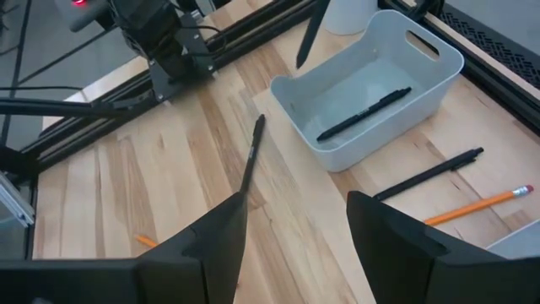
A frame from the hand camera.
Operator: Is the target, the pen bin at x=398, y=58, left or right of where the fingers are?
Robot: I'd say right.
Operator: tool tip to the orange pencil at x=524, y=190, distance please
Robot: Estimated at 313 mm.
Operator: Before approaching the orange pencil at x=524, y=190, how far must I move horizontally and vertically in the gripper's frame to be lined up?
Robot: Shift 257 mm right and 82 mm down.
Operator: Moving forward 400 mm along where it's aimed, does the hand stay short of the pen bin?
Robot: No.
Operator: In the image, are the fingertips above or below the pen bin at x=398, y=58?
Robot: In the image, the fingertips are below the pen bin at x=398, y=58.
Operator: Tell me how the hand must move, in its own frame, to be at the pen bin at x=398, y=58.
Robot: It's 172 mm right, 45 mm up and 317 mm forward.
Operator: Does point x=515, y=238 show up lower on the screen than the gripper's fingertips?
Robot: Yes.
